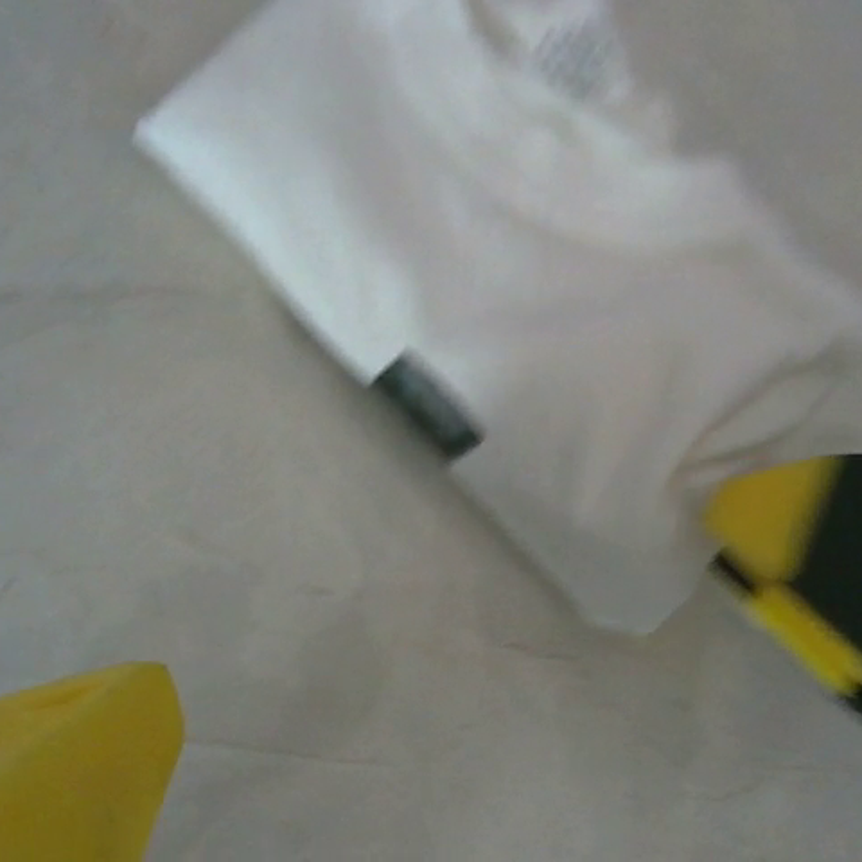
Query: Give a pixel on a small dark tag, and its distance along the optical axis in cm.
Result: (430, 404), 23.3 centimeters
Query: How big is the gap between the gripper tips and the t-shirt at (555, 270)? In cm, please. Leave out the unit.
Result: 17.4
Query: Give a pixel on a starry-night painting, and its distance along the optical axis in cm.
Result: not found
